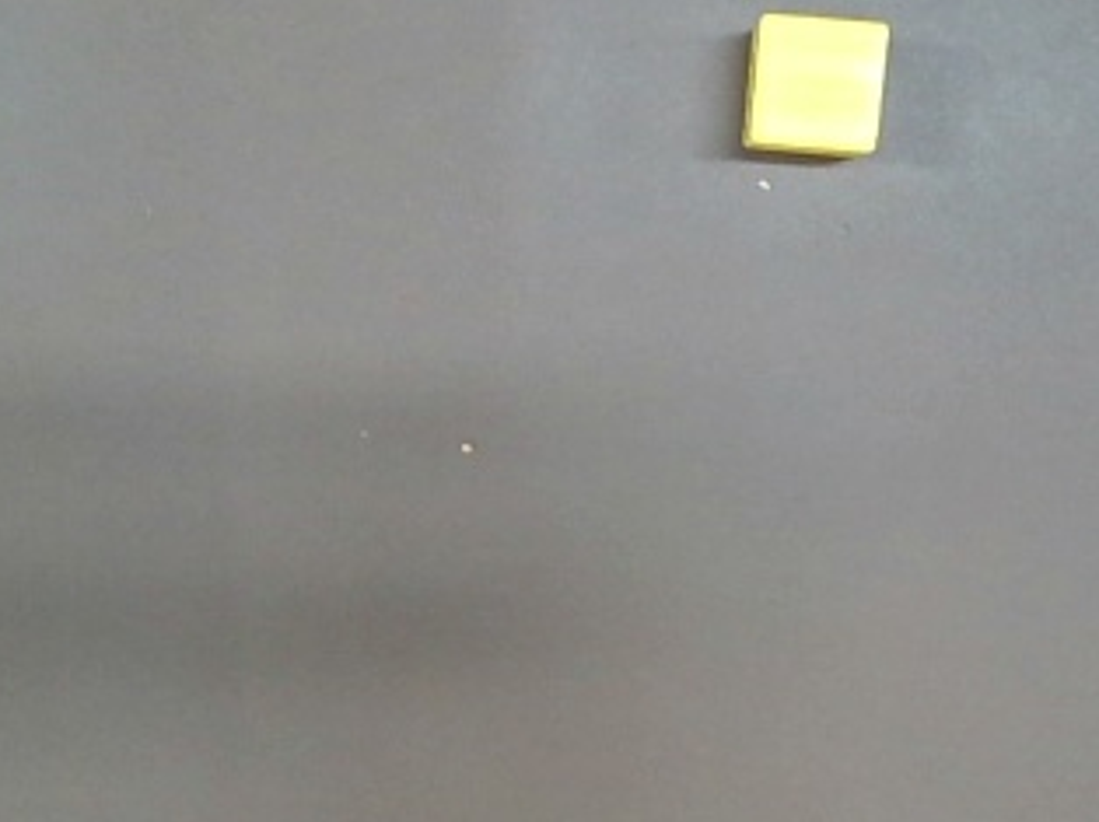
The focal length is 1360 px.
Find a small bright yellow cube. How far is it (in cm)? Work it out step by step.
Location: (820, 68)
Opposite edges: (809, 151), (822, 19)
Apparent size = sqrt((822 - 809)^2 + (151 - 19)^2) = 133 px
Actual size ≈ 4.9 cm
Distance = focal length * actual size / apparent size = 1360 * 4.9 / 133 = 50.1 cm
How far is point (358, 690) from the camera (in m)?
0.618
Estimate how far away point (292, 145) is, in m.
0.574
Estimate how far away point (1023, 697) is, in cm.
61.0
